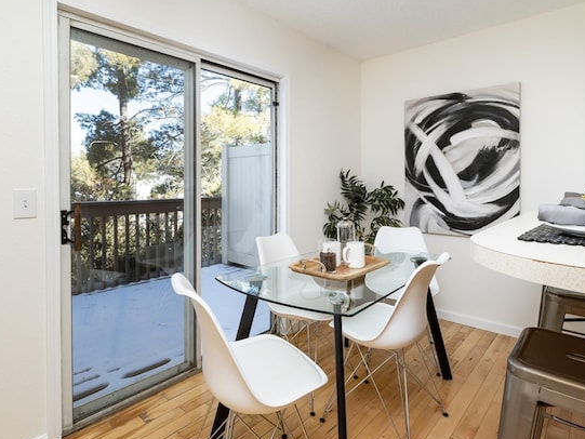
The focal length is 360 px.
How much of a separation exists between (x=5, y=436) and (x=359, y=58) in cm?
395

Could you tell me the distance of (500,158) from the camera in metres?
3.01

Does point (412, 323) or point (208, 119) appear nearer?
point (412, 323)

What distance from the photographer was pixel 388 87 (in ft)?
12.0

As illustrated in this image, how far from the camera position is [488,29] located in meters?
3.06

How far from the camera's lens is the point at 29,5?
161 cm

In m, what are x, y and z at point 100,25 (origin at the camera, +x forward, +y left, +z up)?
(1.92, 1.03, 1.04)

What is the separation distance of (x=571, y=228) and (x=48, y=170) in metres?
2.09

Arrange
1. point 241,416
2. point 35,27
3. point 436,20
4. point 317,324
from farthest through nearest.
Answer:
point 436,20, point 317,324, point 241,416, point 35,27

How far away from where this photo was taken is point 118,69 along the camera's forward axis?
2037 millimetres

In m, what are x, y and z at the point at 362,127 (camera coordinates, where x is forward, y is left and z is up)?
(3.86, -0.75, 0.99)

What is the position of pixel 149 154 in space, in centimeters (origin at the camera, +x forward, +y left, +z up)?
(221, 88, 40)

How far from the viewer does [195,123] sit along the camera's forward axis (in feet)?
7.93

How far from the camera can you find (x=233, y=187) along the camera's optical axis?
279 cm

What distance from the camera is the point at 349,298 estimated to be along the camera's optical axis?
1.60 m

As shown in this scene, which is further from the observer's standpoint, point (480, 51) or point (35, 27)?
point (480, 51)

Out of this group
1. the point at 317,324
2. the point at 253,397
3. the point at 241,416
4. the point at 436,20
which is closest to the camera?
the point at 253,397

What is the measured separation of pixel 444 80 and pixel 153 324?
10.4 ft

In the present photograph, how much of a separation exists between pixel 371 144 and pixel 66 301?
3.06 meters

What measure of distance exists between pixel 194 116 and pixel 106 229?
93 centimetres

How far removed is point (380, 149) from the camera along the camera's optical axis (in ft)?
12.3

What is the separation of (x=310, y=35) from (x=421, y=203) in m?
1.84

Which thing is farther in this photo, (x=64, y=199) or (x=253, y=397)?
(x=64, y=199)
